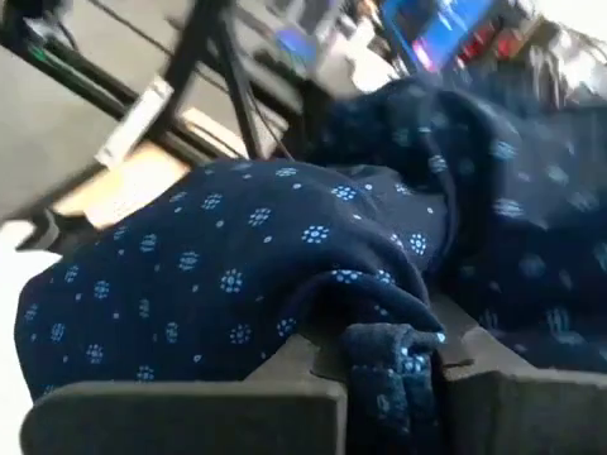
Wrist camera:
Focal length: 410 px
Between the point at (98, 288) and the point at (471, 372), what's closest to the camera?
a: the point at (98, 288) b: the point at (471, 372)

b

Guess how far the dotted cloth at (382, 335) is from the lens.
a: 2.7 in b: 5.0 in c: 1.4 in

a

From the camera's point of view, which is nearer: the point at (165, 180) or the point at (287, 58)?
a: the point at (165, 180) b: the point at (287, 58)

a

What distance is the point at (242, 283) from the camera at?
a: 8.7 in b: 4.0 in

b

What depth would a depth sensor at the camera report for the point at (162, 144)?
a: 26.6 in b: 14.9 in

a

